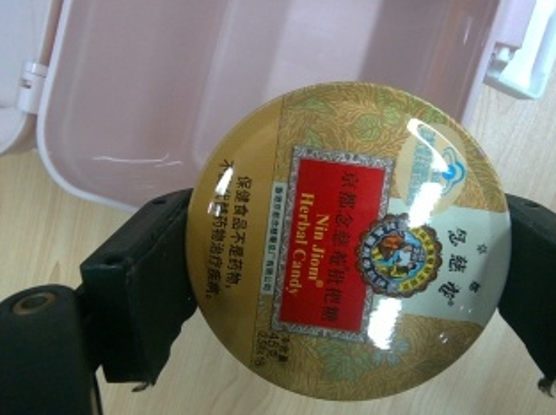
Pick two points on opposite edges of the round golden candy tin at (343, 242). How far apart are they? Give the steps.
Physical size ≈ 6.9 cm
Edge pixels: (187, 242), (508, 242)
Apparent size = 508 - 187 = 321 px
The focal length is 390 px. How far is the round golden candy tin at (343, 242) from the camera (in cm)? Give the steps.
Distance = focal length · physical size / apparent size = 390 · 6.9 / 321 = 8.4 cm
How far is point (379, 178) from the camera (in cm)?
7.9
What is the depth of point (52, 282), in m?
0.302
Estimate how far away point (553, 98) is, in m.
0.239
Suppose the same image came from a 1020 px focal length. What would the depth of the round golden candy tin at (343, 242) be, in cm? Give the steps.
Distance = focal length · physical size / apparent size = 1020 · 6.9 / 321 = 21.9 cm
